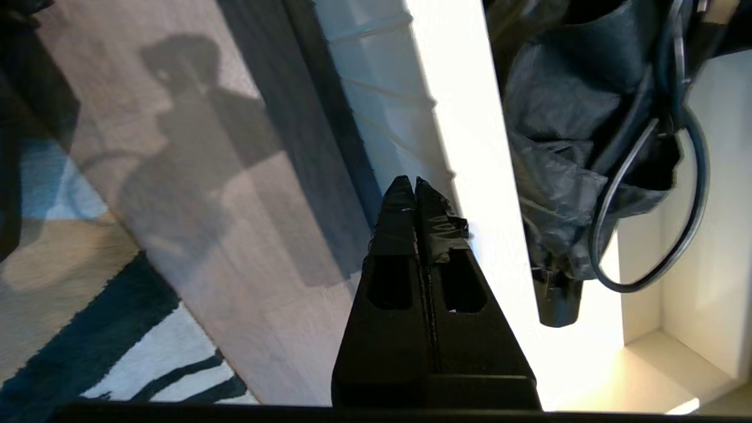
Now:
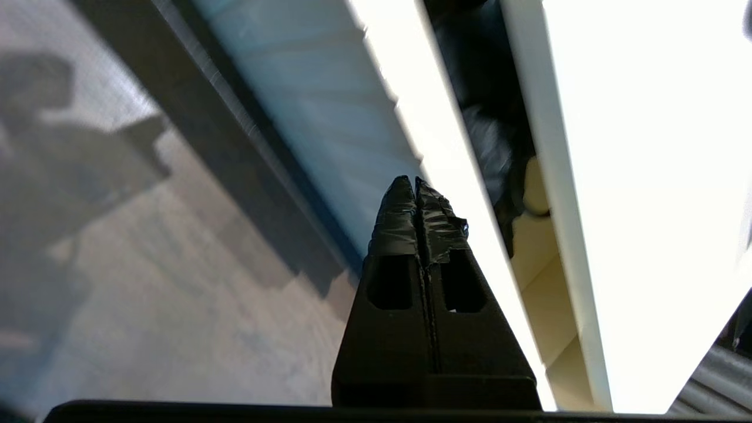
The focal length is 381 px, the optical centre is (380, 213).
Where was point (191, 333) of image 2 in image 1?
[311, 272]
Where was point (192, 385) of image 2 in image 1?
[298, 319]
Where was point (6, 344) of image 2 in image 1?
[180, 231]
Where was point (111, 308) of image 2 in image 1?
[258, 226]
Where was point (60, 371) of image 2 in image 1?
[208, 268]
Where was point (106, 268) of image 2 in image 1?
[264, 190]
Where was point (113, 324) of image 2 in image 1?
[255, 241]
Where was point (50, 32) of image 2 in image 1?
out of view
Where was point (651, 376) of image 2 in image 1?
out of view
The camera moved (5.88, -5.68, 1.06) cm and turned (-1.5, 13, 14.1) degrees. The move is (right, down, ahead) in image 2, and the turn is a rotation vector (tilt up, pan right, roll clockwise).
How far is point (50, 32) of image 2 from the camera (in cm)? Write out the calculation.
Same point in image 1: out of view, so can't triangulate
Depth ≈ 36.6 cm
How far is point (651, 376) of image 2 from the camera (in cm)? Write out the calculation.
Same point in image 1: out of view, so can't triangulate
Depth ≈ 35.2 cm
